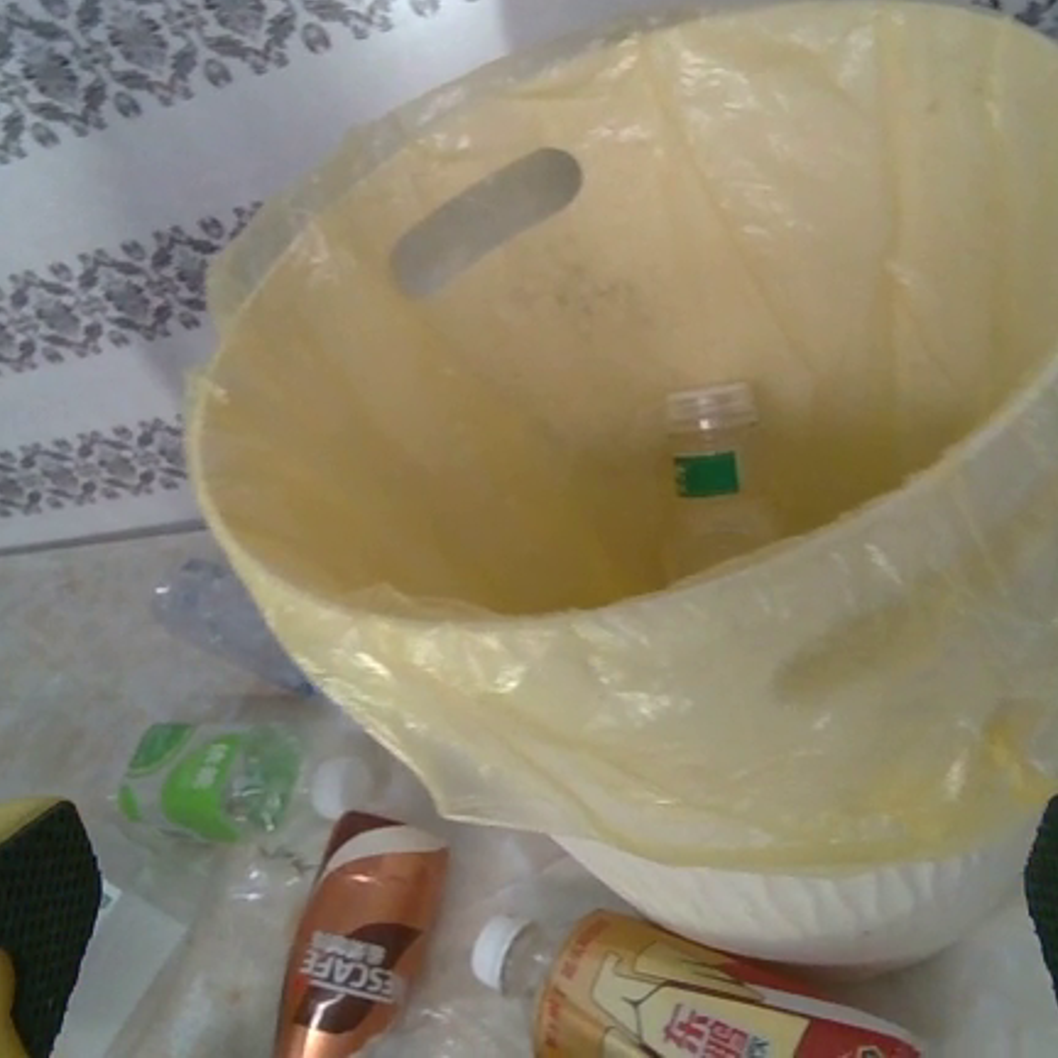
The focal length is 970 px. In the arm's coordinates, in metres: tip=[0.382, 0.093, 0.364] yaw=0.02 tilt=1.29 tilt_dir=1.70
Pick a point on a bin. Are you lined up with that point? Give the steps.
Bin: at (755, 904)
Going straight down, the gripper lands: below the picture
Gap right in the picture ≈ -0.020 m
Gap up in the picture ≈ 0.087 m
Picture right, in the arm's axes = (cos(yaw), sin(yaw)) = (cos(0.02), sin(0.02)) = (1.000, 0.020)
Picture up, in the arm's axes = (-sin(yaw), cos(yaw)) = (-0.020, 1.000)
Move = gap right * picture right + gap up * picture up = -0.020 * (1.000, 0.020) + 0.087 * (-0.020, 1.000) = (-0.022, 0.087) m
Goal = tip + move = (0.382, 0.093) + (-0.022, 0.087) = (0.360, 0.180) m
Distance to move = sqrt((-0.022)^2 + 0.087^2) = 0.090 m
Lined up (within 0.02 m)? 0.090 >= 0.02, so no
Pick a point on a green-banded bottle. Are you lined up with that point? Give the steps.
Green-banded bottle: at (716, 483)
Going straight down, the gripper lands: below the picture
Gap right in the picture ≈ -0.009 m
Gap up in the picture ≈ 0.271 m
Picture right, in the arm's axes = (cos(yaw), sin(yaw)) = (cos(0.02), sin(0.02)) = (1.000, 0.020)
Picture up, in the arm's axes = (-sin(yaw), cos(yaw)) = (-0.020, 1.000)
Move = gap right * picture right + gap up * picture up = -0.009 * (1.000, 0.020) + 0.271 * (-0.020, 1.000) = (-0.014, 0.271) m
Goal = tip + move = (0.382, 0.093) + (-0.014, 0.271) = (0.368, 0.364) m
Distance to move = sqrt((-0.014)^2 + 0.271^2) = 0.271 m
Lined up (within 0.02 m)? 0.271 >= 0.02, so no
